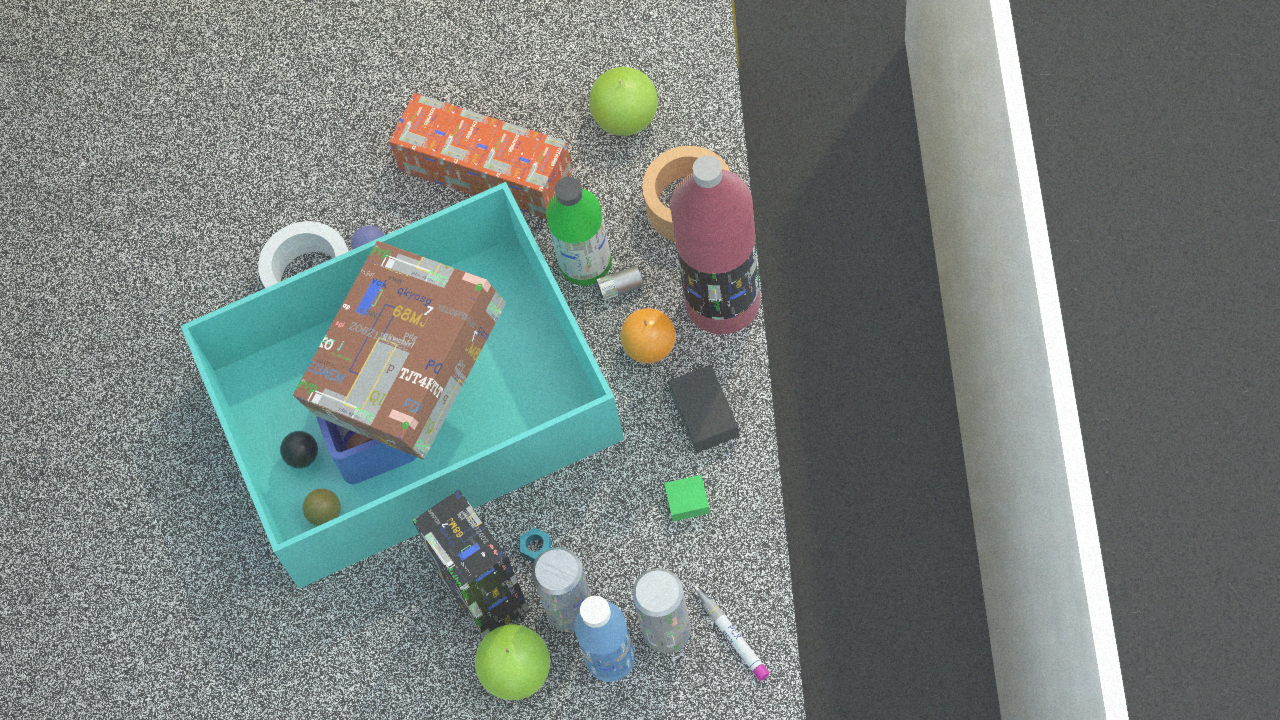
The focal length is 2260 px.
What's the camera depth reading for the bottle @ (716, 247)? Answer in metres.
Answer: 2.40 metres
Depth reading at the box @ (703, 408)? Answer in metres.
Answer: 2.53 metres
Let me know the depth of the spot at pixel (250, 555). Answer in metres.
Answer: 2.54 metres
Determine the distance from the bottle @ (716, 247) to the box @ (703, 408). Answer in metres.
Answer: 0.22 metres
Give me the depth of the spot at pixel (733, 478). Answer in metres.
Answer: 2.52 metres
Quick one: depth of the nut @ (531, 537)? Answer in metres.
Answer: 2.50 metres
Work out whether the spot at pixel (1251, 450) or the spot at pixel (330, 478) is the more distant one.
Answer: The spot at pixel (1251, 450)
